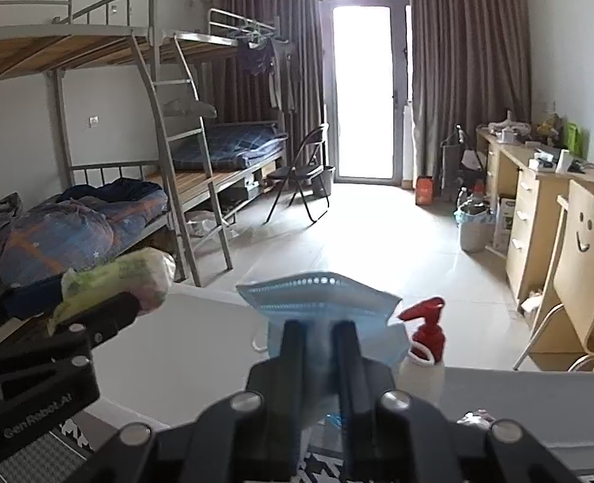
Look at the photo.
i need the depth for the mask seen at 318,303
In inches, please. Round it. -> Approximately 5 inches
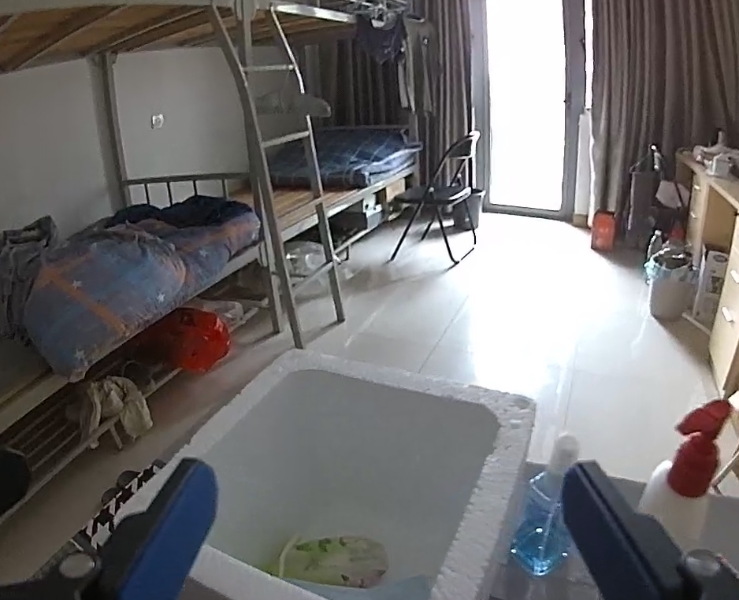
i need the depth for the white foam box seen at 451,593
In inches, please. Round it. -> Approximately 6 inches
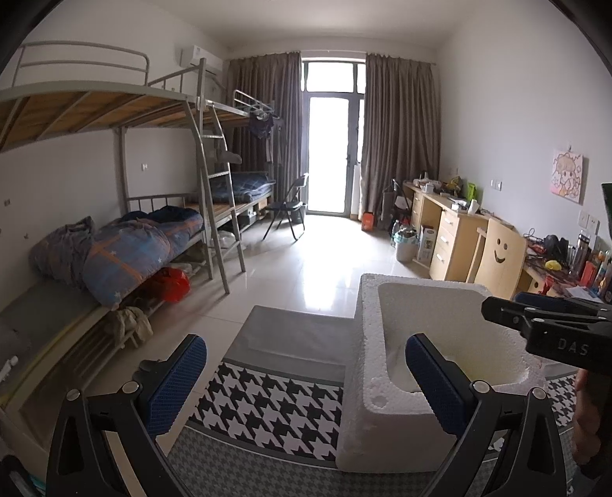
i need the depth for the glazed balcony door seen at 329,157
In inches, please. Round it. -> Approximately 140 inches
